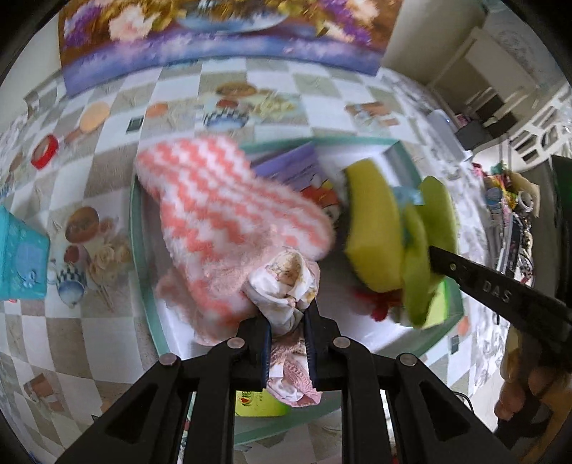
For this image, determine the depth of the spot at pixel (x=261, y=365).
about 2.7 in
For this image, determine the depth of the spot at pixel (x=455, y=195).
about 10.8 in
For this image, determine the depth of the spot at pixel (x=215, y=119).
about 8.2 in
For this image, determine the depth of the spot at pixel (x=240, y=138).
about 8.2 in
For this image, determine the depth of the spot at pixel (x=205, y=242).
about 4.1 in
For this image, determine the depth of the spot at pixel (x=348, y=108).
about 10.1 in
